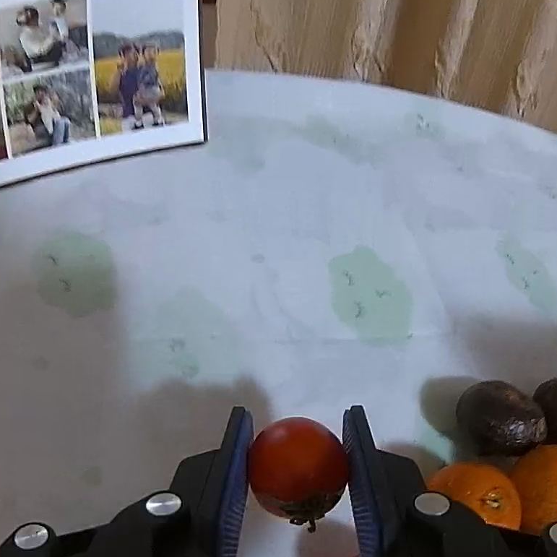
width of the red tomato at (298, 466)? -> 2.6 cm.
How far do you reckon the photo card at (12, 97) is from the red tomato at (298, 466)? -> 28.4 cm.
